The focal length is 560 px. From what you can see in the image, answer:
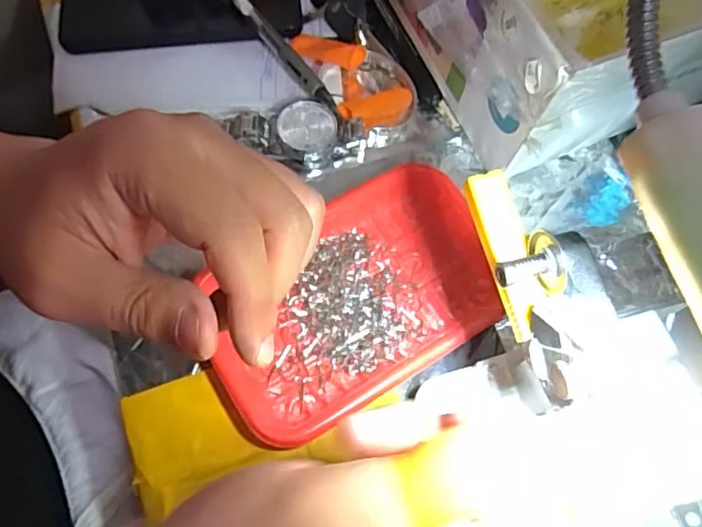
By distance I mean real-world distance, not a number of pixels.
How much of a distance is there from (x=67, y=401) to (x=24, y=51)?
339 mm

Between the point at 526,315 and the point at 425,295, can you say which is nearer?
the point at 526,315

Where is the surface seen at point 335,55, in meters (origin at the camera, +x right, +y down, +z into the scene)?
(-0.011, -0.146, 0.395)

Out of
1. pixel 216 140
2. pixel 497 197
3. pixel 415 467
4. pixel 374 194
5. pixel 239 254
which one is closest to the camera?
pixel 415 467

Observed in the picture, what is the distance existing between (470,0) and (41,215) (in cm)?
24.2

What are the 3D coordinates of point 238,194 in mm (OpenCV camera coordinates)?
(-37, -23, 187)

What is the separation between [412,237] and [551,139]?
0.100m

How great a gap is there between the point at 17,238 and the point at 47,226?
1.3 centimetres

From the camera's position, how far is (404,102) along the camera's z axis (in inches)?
15.24

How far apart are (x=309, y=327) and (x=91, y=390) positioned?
0.156 metres

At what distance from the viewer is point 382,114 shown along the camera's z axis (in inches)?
15.25

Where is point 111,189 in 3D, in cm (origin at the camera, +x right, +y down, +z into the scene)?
(-7.6, -2.4, 18.3)

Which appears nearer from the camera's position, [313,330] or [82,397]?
[313,330]

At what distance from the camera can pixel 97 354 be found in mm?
376

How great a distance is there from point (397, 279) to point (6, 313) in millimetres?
289

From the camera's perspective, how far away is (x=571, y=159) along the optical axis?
0.382 m

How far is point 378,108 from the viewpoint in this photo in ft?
1.263

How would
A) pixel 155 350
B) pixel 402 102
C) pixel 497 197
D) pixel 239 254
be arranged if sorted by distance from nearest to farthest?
pixel 239 254, pixel 497 197, pixel 155 350, pixel 402 102

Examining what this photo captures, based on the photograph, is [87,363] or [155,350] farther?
[87,363]

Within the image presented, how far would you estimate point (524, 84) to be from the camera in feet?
0.900

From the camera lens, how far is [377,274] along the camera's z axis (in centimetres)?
32.7

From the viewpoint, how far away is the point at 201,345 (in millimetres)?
174

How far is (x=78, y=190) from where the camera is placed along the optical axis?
7.20 inches
